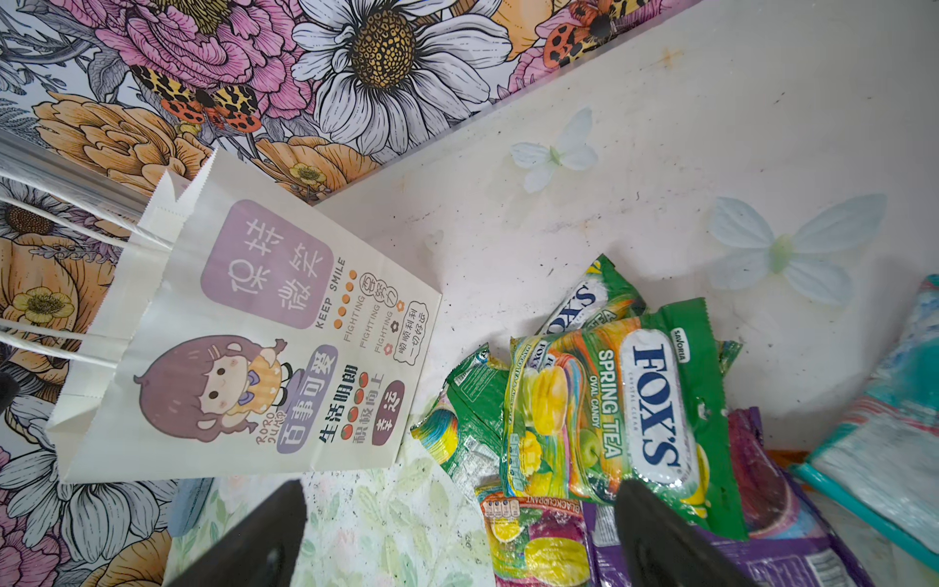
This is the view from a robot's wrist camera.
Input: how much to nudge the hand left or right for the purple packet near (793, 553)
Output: right by 18 cm
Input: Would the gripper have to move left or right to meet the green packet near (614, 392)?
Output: right
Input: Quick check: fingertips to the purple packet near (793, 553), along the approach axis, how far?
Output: approx. 4 cm
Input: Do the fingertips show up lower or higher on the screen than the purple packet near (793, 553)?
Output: higher
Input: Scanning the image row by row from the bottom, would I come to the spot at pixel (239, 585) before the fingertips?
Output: yes
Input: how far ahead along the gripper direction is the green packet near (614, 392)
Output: approx. 12 cm
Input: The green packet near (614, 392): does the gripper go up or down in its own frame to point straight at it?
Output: down
